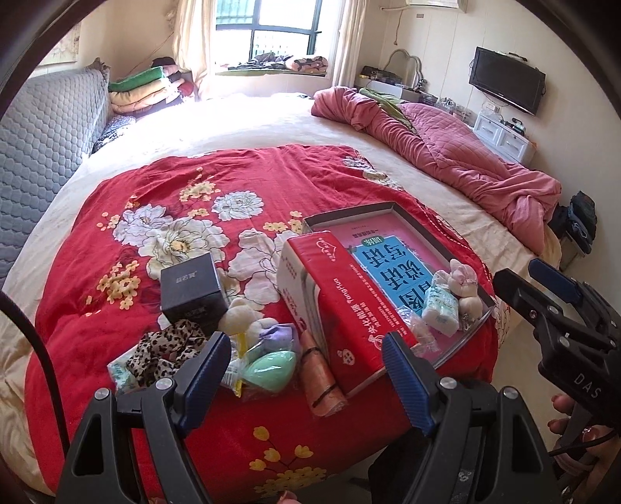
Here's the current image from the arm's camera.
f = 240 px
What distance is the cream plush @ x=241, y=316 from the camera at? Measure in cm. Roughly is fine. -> approx. 25 centimetres
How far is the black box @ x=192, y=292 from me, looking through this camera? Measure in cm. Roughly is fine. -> approx. 24 centimetres
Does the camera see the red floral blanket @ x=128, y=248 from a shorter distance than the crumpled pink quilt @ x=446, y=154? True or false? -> true
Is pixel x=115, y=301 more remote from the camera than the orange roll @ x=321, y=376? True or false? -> true
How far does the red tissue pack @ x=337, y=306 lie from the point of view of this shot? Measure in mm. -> approx. 223 millimetres
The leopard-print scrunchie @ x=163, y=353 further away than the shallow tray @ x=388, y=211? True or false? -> false
